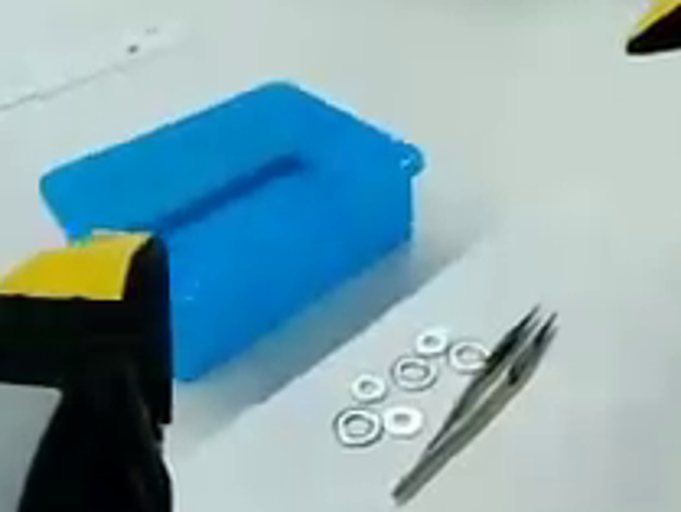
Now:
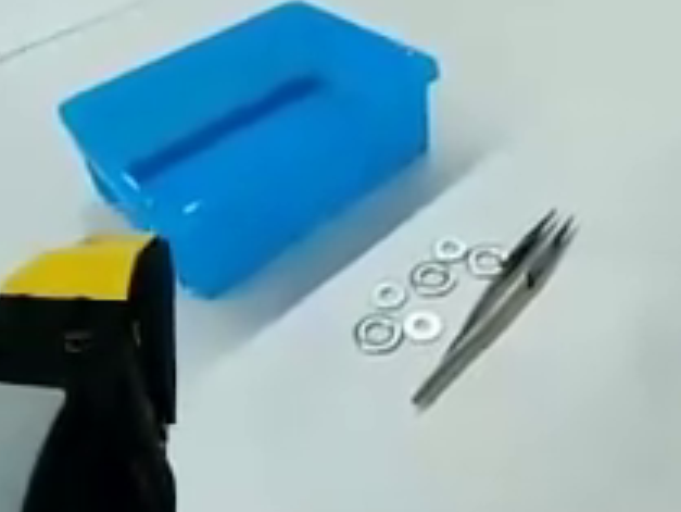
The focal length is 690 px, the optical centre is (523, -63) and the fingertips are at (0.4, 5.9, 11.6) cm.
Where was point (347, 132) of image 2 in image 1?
[329, 215]
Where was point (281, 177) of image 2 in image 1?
[263, 264]
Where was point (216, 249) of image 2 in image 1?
[197, 328]
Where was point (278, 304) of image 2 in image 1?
[258, 391]
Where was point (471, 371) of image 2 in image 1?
[453, 466]
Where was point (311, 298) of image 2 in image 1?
[291, 386]
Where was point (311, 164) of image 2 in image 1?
[293, 251]
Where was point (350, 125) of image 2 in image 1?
[333, 209]
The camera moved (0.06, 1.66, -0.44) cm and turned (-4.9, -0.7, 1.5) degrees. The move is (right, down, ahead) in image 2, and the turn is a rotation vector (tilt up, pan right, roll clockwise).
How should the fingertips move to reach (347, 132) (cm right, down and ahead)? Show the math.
Match in image 1: (329, 215)
Lens distortion: too large to triangulate
Estimated depth ~ 29.8 cm
Right of the camera ~ -8.0 cm
Down from the camera ~ 8.8 cm
From the fingertips = (right, down, depth) - fingertips = (-8.0, 8.8, 29.8) - (0.4, 5.9, 11.6) = (-8.4, 2.9, 18.2) cm
If I closed now, would that point be between the fingertips? no
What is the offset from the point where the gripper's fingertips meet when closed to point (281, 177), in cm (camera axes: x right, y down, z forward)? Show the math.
Match in image 1: (263, 264)
Lens distortion: too large to triangulate
Estimated depth ~ 26.6 cm
Right of the camera ~ -10.2 cm
Down from the camera ~ 10.1 cm
From the fingertips = (right, down, depth) - fingertips = (-10.2, 10.1, 26.6) - (0.4, 5.9, 11.6) = (-10.6, 4.2, 15.0) cm
If I closed now, would that point be between the fingertips? no
